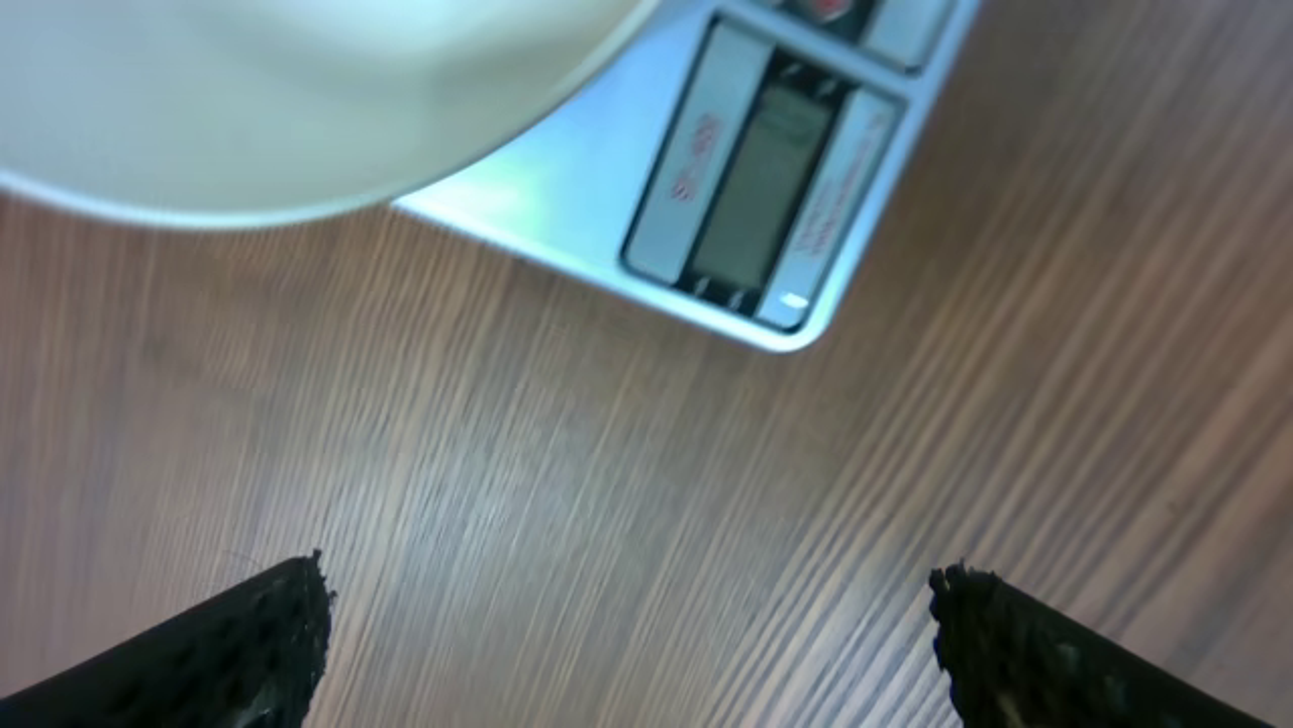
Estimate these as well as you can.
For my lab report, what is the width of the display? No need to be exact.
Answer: 2 cm.
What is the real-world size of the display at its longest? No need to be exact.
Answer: 5 cm.
